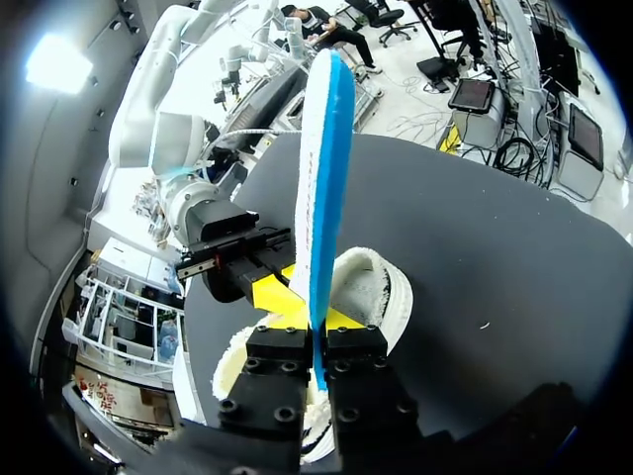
Find the depth of the point at (385, 124). Reply in plain English. About 1422 millimeters.
What's the additional depth of the shoe located at (381, 287) compared with the insole located at (321, 148)? Reply in plain English. About 54 millimeters.
Please report the distance between the lens and the point at (383, 204). Reply in plain English. Maybe 225 millimeters.
How far from the camera would you say the point at (286, 399) is? Reply in plain English. Maybe 51 millimeters.
Is the point at (382, 337) more than 200 millimeters from where the picture was taken? No.
How far into the scene is the point at (273, 268), counting from the camera? Reply in plain English. It's roughly 172 millimeters from the lens.
Of the point at (375, 363) and the point at (214, 343), which lies nearer to the camera? Reply in plain English. The point at (375, 363), it seems.
